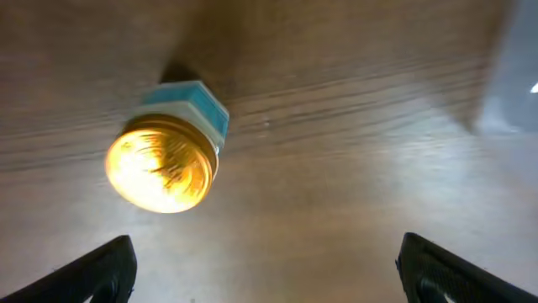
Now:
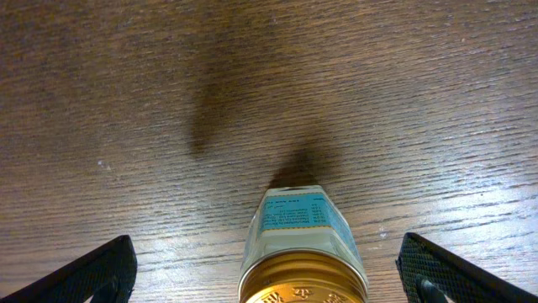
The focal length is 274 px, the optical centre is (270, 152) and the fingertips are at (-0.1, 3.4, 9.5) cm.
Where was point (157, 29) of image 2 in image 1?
out of view
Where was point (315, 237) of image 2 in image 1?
[176, 107]
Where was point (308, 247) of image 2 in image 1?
[168, 112]
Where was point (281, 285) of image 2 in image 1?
[138, 131]
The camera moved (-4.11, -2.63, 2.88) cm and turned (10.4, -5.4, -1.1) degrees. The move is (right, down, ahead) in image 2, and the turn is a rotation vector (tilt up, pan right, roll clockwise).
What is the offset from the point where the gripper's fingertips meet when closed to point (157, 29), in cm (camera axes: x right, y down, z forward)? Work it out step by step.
In image 1: out of view, so can't triangulate
Depth ≈ 10.0 cm
Right of the camera = (x − centre x) × depth / focal length = (157 − 270) × 10.0 / 274 = -4.1 cm
Down from the camera = (y − centre y) × depth / focal length = (29 − 152) × 10.0 / 274 = -4.5 cm
Offset = (right, down, depth) − fingertips = (-4.1, -4.5, 10.0) − (-0.1, 3.4, 9.5) = (-4.0, -7.9, 0.5) cm
Between the fingers? no
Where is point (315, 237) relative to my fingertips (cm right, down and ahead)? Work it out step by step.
In image 1: (176, 107)
Lens distortion: small
With the camera's turn undone = (176, 107) rotated by (-10.4, 5.4, 1.1) degrees = (206, 156)
Shift in x = 206 − 315 = -109 px
Pixels from centre = 206 − 270 = -64 px
Depth = (focal length × move right − pixels from centre × move ahead) / shift = (274 × (-4.11) − (-64) × 2.88) / (-109) = (-1126.14 − (-184.32)) / (-109) = -941.82 / (-109) = 8.6 cm
Right of the camera = (x − centre x) × depth / focal length = (315 − 270) × 8.6 / 274 = 1.4 cm
Down from the camera = (y − centre y) × depth / focal length = (237 − 152) × 8.6 / 274 = 2.7 cm
Offset = (right, down, depth) − fingertips = (1.4, 2.7, 8.6) − (-0.1, 3.4, 9.5) = (1.5, -0.7, -0.9) cm
Between the fingers? yes
